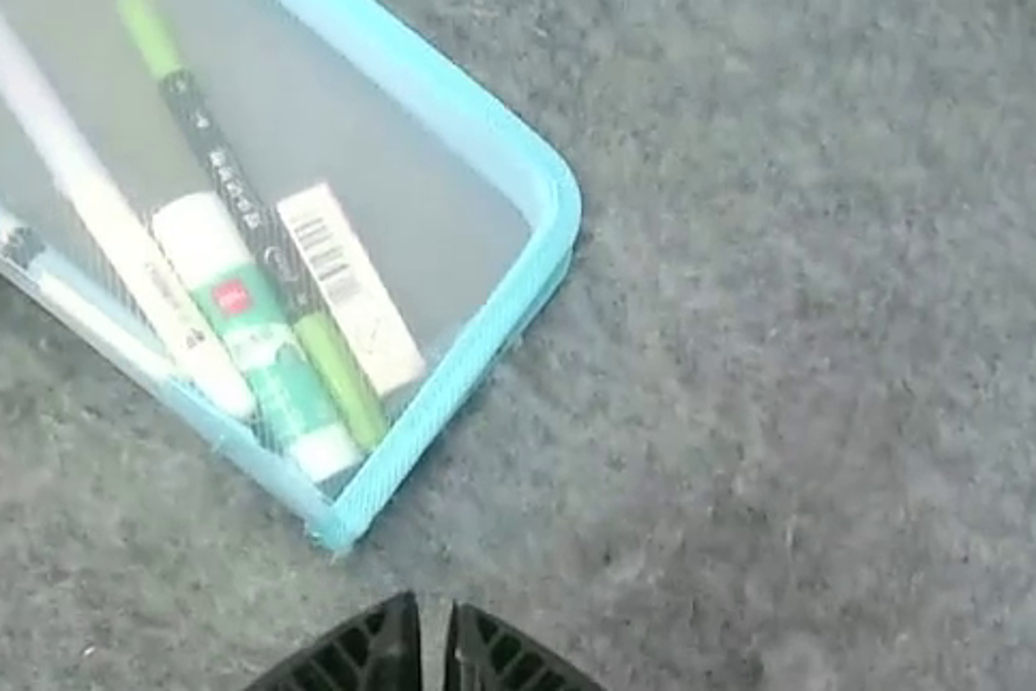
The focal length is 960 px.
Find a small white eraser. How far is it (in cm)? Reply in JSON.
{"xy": [348, 284], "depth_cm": 27.6}
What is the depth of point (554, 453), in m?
0.284
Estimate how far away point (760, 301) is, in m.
0.306
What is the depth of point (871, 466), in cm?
30.6
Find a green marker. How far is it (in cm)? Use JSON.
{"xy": [206, 144], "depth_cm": 27.3}
